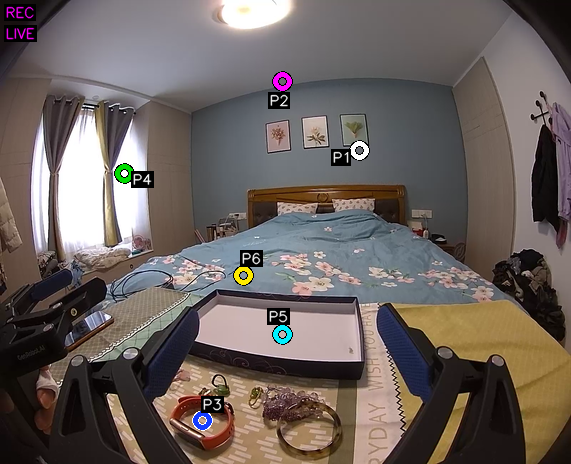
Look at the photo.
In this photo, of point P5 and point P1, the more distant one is point P1.
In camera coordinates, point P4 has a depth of 207 cm.
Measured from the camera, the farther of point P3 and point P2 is point P2.
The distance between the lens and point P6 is 77 cm.
